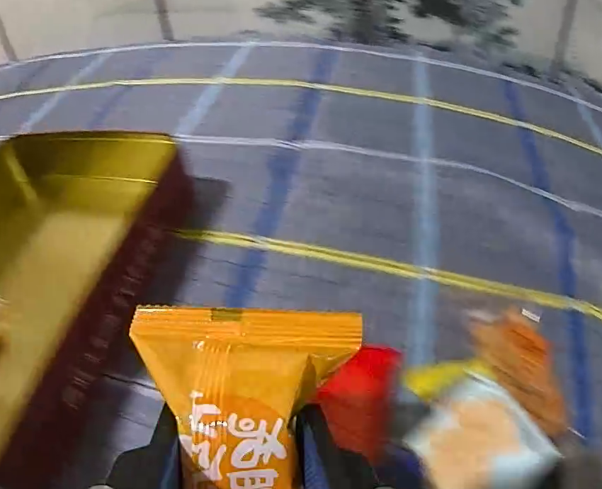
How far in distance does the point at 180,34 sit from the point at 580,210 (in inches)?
39.78

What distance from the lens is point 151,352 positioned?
4.43 inches

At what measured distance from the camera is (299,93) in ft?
1.324

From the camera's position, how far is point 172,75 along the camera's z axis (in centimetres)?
45.1

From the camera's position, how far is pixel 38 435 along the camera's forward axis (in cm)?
15.5

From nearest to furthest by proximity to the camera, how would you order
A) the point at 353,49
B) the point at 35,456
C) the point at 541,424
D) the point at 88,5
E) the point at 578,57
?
the point at 35,456, the point at 541,424, the point at 353,49, the point at 578,57, the point at 88,5

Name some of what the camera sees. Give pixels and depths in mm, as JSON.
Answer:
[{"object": "red packet", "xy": [362, 382], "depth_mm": 198}, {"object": "pale blue packet", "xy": [474, 446], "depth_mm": 152}, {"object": "tin", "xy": [36, 234], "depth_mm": 288}]

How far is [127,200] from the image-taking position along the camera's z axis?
1.000 feet

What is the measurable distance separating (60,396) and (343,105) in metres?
0.331

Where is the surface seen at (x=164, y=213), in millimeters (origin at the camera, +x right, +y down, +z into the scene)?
(-83, -20, 259)

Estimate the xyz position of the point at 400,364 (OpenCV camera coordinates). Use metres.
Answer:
(0.053, 0.061, 0.216)

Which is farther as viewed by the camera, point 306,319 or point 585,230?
point 585,230

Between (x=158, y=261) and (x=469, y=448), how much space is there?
203mm

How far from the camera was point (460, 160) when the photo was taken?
333 mm

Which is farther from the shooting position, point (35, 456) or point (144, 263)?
point (144, 263)

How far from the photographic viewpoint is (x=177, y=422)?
3.75 inches

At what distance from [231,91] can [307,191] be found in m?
0.174

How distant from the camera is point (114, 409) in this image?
0.644ft
